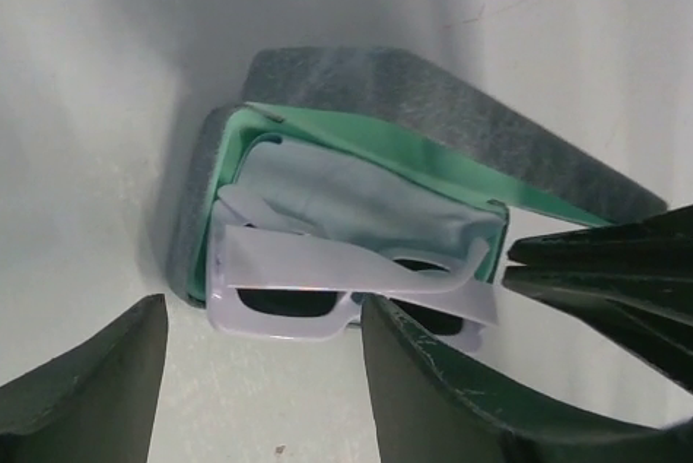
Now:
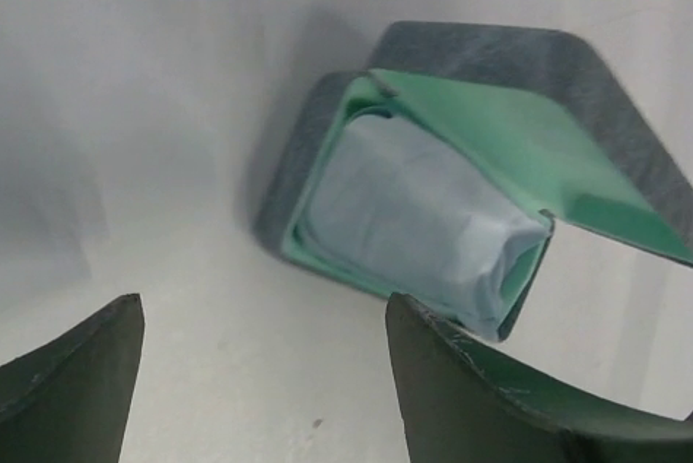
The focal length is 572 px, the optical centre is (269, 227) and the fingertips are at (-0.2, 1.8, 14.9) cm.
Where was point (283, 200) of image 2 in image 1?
[182, 244]
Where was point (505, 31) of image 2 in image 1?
[341, 52]
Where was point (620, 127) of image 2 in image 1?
[482, 130]
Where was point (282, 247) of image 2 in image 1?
[187, 289]
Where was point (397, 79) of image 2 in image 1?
[272, 108]
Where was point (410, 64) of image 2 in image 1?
[268, 96]
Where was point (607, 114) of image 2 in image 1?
[459, 121]
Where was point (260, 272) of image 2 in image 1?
[177, 314]
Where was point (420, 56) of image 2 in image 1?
[276, 85]
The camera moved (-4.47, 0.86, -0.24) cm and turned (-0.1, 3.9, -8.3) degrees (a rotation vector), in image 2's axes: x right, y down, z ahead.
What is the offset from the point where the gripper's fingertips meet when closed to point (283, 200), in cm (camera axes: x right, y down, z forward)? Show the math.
Same point in image 1: (182, 244)
Lens distortion: small
Without the rotation = (182, 244) rotated by (0.1, -3.9, 8.3) degrees = (140, 227)
Shift in x = 140 - 283 = -143 px
Pixels from centre = 140 - 269 = -129 px
Depth = (focal length × move right - pixels from centre × move ahead) / shift = (572 × (-4.47) - (-129) × (-0.24)) / (-143) = (-2556.84 - 30.96) / (-143) = -2587.8 / (-143) = 18.1 cm
Right of the camera = (x - centre x) × depth / focal length = (283 - 269) × 18.1 / 572 = 0.4 cm
Down from the camera = (y - centre y) × depth / focal length = (200 - 227) × 18.1 / 572 = -0.9 cm
Offset = (right, down, depth) - fingertips = (0.4, -0.9, 18.1) - (-0.2, 1.8, 14.9) = (0.6, -2.7, 3.2) cm
Would closing now pinch that exact spot? no
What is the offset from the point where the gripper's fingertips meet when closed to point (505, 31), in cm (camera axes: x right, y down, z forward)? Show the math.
Same point in image 1: (341, 52)
Lens distortion: small
Without the rotation = (341, 52) rotated by (0.1, -3.9, 8.3) degrees = (326, 62)
Shift in x = 326 - 505 = -179 px
Pixels from centre = 326 - 269 = 57 px
Depth = (focal length × move right - pixels from centre × move ahead) / shift = (572 × (-4.47) - 57 × (-0.24)) / (-179) = (-2556.84 - (-13.68)) / (-179) = -2543.16 / (-179) = 14.2 cm
Right of the camera = (x - centre x) × depth / focal length = (505 - 269) × 14.2 / 572 = 5.9 cm
Down from the camera = (y - centre y) × depth / focal length = (31 - 227) × 14.2 / 572 = -4.9 cm
Offset = (right, down, depth) - fingertips = (5.9, -4.9, 14.2) - (-0.2, 1.8, 14.9) = (6.1, -6.7, -0.7) cm
Would closing now pinch that exact spot? no
